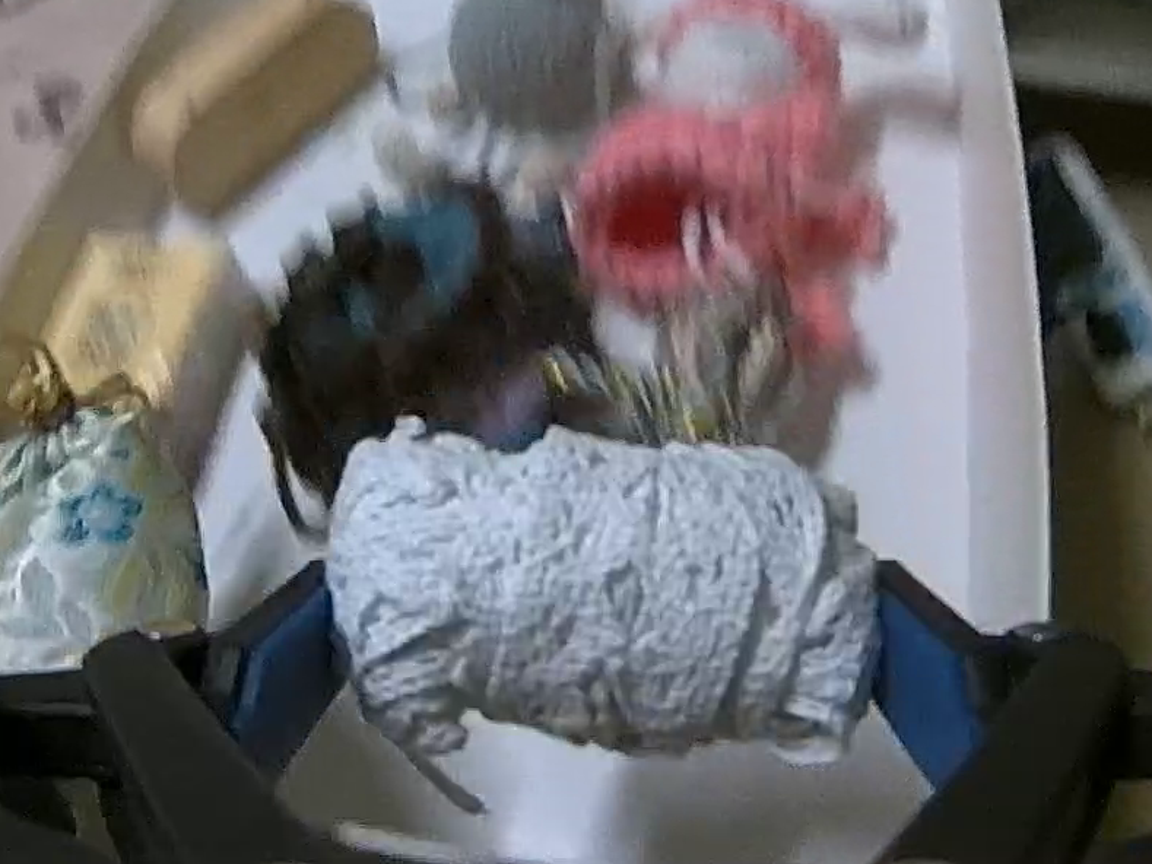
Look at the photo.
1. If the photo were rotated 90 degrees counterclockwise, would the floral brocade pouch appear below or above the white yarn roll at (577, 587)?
Below
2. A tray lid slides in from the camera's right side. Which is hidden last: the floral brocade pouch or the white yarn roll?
The floral brocade pouch
